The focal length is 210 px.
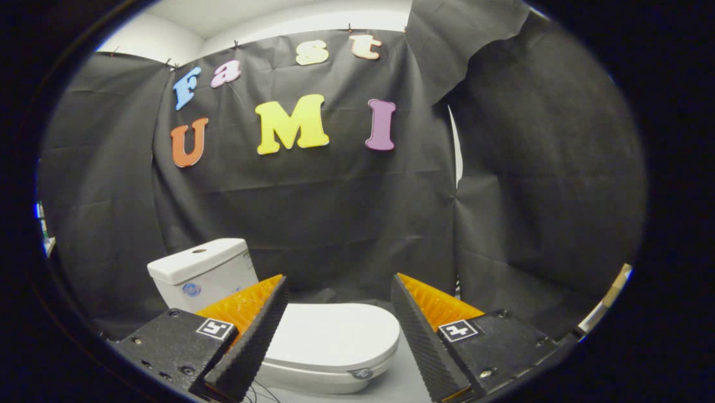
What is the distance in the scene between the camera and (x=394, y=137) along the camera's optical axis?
98.5cm

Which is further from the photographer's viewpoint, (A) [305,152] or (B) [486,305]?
(A) [305,152]

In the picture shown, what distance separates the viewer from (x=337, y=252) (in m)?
1.14

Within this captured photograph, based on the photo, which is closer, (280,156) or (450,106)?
(450,106)

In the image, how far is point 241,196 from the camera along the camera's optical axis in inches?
38.89

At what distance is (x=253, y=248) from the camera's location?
107.8 centimetres

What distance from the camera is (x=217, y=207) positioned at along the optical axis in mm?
976

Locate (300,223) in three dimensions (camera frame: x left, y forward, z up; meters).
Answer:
(0.302, 1.067, -0.134)

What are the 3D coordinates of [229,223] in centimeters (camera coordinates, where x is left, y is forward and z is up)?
(72.6, 100.8, -15.1)

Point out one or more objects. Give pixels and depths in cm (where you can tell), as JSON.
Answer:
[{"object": "small dark fitting", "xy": [361, 372]}, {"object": "bowl", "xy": [313, 380]}, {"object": "tank", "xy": [202, 271], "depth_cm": 38.2}, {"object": "toilet lid", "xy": [333, 336]}, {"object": "pale floor", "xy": [391, 393]}]

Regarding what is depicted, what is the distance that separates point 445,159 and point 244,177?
3.378 feet

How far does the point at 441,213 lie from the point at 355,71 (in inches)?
39.09

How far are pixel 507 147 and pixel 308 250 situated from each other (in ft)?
3.62

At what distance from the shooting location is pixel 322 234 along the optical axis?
109.6 centimetres

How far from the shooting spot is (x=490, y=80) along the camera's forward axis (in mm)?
431

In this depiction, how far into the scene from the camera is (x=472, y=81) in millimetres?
529

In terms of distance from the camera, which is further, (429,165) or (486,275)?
(429,165)

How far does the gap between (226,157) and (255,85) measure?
0.51 metres
